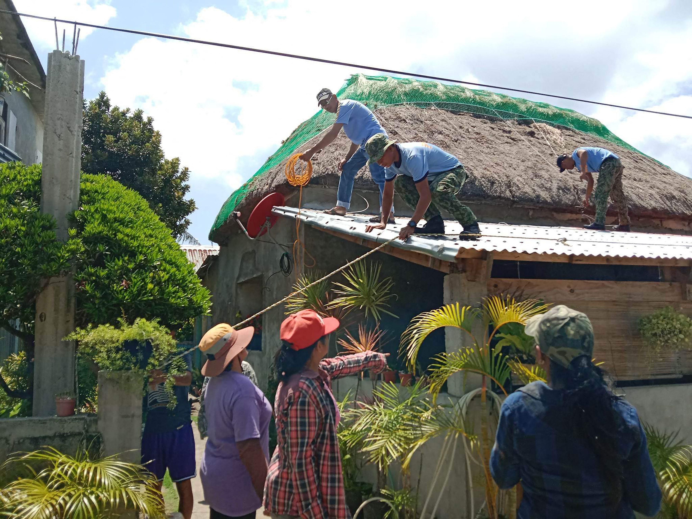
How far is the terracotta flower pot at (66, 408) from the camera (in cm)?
427.0
